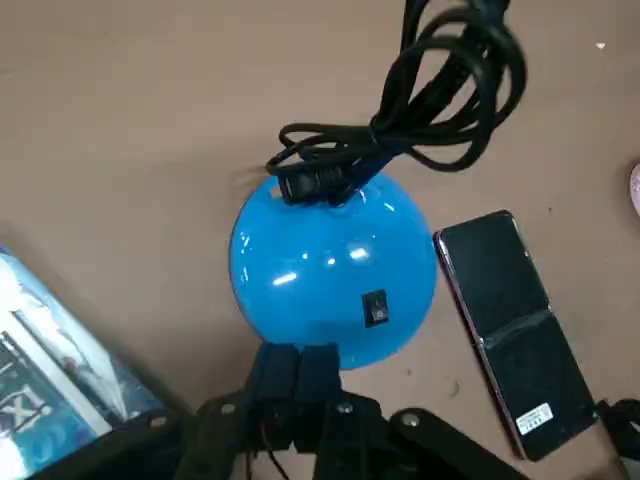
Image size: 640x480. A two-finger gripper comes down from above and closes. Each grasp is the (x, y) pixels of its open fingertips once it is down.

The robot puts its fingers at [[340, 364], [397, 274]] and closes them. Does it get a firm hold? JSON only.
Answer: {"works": true}

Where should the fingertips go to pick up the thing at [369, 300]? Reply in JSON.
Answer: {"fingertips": [[342, 346], [386, 282]]}

